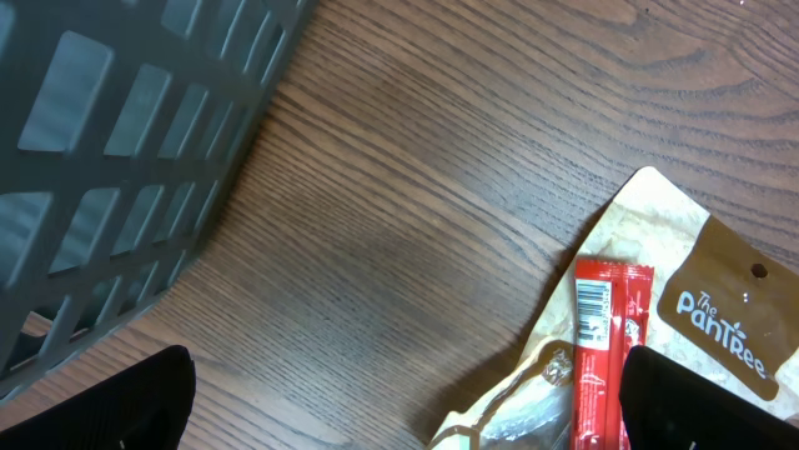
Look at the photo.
In the frame, is the red stick pack at (612, 283) right or left of the jaws?
A) left
B) right
B

quick one: does the packet at (722, 329) have to move left or right to line up with the gripper?
A) right
B) left
B

Does 0.05 meters of forward motion overshoot the packet at (722, 329), in terms of where the gripper's fingertips end up?
A) Yes
B) No
B

